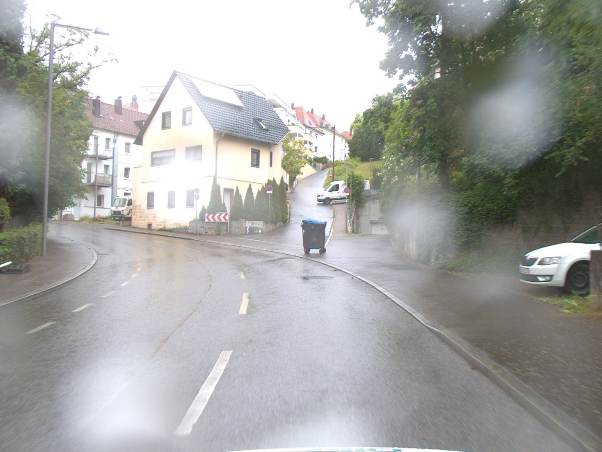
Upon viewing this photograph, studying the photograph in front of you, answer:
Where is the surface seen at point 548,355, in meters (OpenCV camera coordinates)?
(2.75, 1.36, 6.65)

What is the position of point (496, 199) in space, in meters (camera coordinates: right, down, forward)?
(5.95, -0.79, 18.32)

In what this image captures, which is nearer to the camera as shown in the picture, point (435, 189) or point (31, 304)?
point (31, 304)

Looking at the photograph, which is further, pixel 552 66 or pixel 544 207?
pixel 544 207

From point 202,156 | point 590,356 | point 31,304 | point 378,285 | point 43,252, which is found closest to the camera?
point 590,356

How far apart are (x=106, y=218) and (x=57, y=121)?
3415 centimetres

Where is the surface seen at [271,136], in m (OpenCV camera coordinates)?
(-2.37, -6.90, 49.42)

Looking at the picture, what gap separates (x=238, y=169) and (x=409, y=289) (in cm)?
3401

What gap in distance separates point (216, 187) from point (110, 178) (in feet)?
66.1

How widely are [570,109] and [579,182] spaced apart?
13750 mm

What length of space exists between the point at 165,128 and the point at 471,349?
44.3m

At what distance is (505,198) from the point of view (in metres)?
18.1

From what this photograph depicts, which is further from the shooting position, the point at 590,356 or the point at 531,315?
the point at 531,315

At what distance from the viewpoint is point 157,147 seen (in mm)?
48924

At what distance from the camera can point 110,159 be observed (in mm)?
58880

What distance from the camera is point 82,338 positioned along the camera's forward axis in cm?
823

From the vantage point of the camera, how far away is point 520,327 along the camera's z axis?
28.1ft

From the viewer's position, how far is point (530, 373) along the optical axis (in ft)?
19.0

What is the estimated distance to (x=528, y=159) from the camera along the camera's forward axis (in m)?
16.4

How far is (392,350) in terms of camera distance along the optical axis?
7484mm

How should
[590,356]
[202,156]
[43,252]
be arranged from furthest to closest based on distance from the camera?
[202,156]
[43,252]
[590,356]

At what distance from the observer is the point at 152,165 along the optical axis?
162ft

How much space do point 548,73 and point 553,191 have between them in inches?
522
